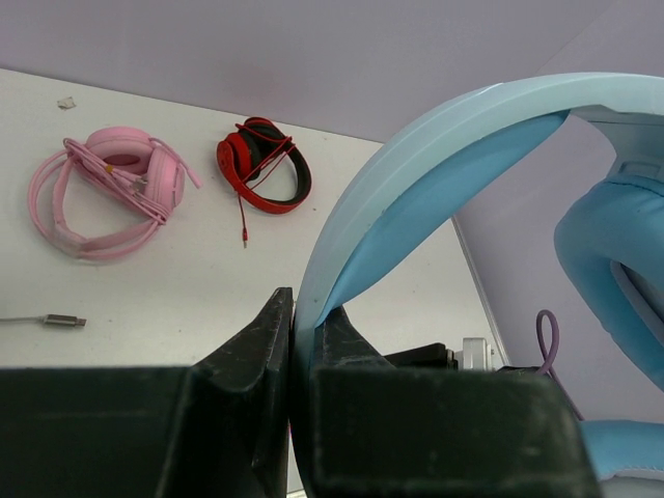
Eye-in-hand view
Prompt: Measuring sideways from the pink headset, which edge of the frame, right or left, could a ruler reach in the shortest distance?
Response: left

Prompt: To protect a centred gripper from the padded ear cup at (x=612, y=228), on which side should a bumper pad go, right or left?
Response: right

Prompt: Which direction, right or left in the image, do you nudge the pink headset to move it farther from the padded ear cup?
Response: left

